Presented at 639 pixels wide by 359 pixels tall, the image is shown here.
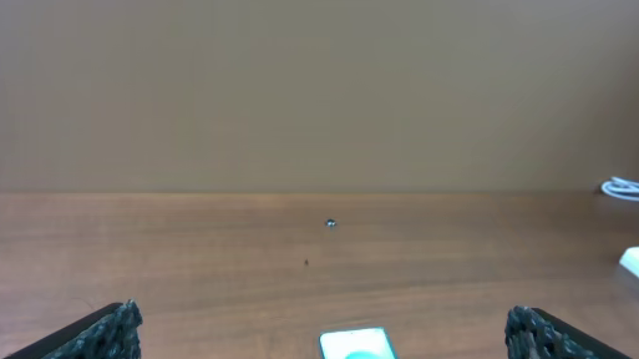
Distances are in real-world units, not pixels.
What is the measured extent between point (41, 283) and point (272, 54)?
0.377 metres

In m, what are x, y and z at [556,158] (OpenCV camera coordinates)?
(0.446, -0.039, 0.744)

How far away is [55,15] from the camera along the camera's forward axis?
1.556 ft

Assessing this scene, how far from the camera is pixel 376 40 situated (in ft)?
1.859

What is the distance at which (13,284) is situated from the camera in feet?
1.364

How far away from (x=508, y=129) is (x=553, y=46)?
0.144m

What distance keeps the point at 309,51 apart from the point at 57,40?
30.6 cm

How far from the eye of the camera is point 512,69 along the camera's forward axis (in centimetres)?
63.3

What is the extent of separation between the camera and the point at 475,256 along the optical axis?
0.557m

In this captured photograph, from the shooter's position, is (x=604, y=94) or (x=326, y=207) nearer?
(x=326, y=207)

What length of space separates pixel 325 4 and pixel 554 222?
0.515m

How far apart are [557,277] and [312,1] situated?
0.493 meters

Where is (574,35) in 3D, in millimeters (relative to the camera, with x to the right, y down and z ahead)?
(406, -229, 627)

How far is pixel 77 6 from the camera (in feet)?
1.557

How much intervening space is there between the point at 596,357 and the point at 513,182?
0.749 m

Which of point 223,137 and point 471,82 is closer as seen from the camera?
point 223,137

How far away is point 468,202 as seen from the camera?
697 mm

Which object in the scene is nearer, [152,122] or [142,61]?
[142,61]

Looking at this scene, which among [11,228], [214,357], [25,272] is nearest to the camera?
[214,357]

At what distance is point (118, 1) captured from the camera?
0.481 m

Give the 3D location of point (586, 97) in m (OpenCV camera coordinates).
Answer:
(0.468, -0.143, 0.690)

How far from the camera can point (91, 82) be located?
51.7cm

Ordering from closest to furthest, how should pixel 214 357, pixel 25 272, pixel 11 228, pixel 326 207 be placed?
pixel 214 357 < pixel 25 272 < pixel 11 228 < pixel 326 207
